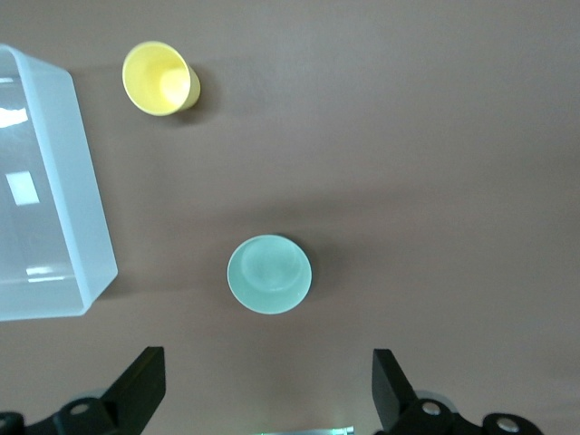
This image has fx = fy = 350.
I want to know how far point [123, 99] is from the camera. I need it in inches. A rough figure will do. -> About 19 inches.
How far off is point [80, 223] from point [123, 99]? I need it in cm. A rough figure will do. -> About 18 centimeters.
